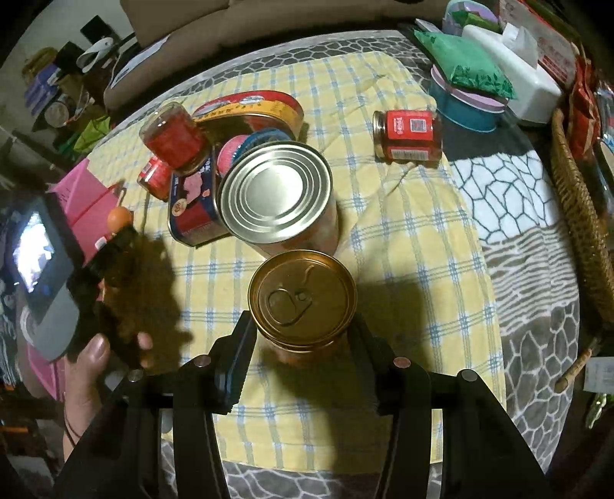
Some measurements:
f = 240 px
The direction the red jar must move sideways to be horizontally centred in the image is right.
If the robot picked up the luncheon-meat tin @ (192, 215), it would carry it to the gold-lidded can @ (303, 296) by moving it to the right in the frame.
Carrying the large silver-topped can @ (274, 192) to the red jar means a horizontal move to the left in the frame.
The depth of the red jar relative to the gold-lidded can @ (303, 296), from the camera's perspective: farther.
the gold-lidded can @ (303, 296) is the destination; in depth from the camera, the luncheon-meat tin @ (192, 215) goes closer
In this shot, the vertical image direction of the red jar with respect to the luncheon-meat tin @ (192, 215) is up.
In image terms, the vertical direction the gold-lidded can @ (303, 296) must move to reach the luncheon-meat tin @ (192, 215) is up.
